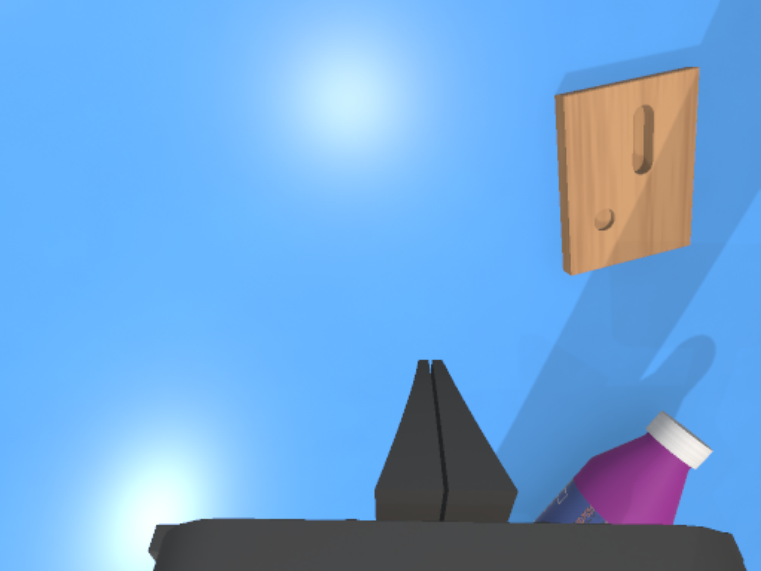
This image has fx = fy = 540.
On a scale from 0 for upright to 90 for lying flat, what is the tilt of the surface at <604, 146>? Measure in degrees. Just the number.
90
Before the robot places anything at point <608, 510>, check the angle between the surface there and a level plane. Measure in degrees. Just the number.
56
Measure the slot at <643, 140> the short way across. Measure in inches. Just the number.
0.4
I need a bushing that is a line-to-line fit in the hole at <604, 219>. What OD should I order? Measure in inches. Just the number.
0.4
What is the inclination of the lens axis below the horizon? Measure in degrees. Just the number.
66
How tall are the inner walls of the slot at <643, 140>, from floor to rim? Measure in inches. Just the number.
0.3
